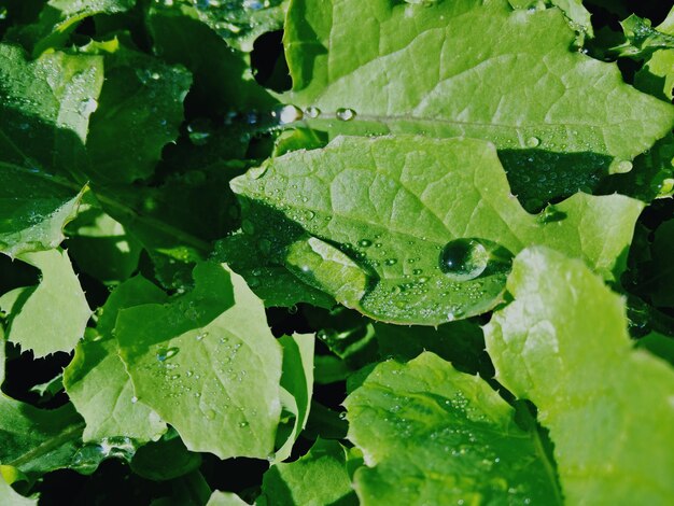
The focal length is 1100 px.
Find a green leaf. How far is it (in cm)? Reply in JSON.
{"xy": [416, 223], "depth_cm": 13.4}
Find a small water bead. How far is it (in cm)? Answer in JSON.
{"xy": [463, 259], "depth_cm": 13.3}
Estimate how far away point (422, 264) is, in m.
0.133
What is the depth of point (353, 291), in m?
0.133
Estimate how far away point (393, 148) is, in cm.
13.3
